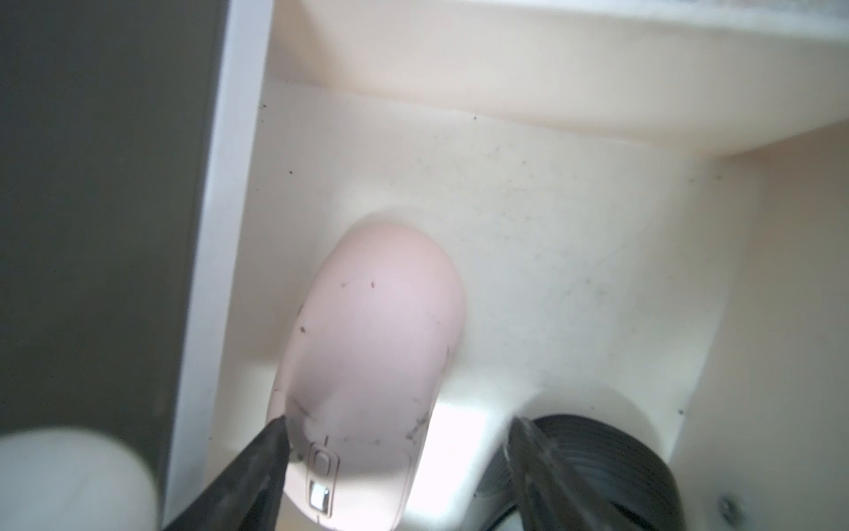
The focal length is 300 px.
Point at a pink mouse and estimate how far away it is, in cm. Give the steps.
Pixel: (381, 316)
Endpoints: (284, 350), (435, 399)
Apparent span = sqrt((435 - 284)**2 + (399 - 350)**2) = 159 px
Physical span ~ 5.2 cm
Distance = focal length * physical span / apparent span = 300 * 5.2 / 159 = 9.8 cm
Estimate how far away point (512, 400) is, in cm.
11.8
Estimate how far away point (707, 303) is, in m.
0.101
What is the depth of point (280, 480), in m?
0.086
